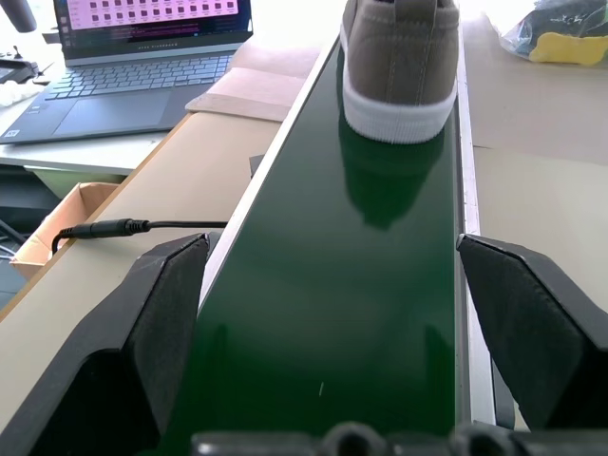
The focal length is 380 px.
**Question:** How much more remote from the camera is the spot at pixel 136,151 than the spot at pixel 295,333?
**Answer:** 32.9 cm

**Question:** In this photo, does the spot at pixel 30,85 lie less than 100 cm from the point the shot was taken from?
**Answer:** Yes

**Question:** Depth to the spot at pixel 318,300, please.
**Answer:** 11.7 cm

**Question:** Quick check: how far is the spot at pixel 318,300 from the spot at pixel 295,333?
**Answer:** 1.3 cm

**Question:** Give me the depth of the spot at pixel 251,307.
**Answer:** 11.6 cm

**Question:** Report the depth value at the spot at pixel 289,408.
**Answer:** 9.5 cm

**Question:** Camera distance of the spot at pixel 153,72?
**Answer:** 57.3 cm

